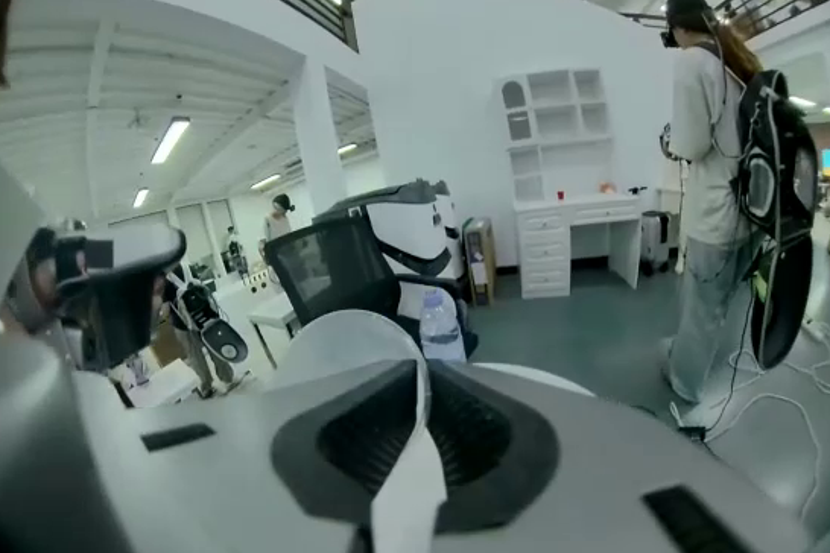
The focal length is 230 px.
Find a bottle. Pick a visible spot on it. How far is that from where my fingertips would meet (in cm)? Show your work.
Where the fingertips would meet: pixel (407, 353), depth ≈ 10.7 cm
Bottle: pixel (440, 336), depth ≈ 33.7 cm
Forward = object depth - fingertip depth = 33.7 - 10.7 = 23.0 cm
Right of the fingertips ≈ 3.5 cm
Down from the fingertips ≈ 8.6 cm
Total distance = √(forward² + right² + down²) = √(23.0² + 3.5² + 8.6²) = 24.8 cm
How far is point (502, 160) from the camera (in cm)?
201.9
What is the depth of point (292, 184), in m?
4.68
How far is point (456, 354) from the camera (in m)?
0.35
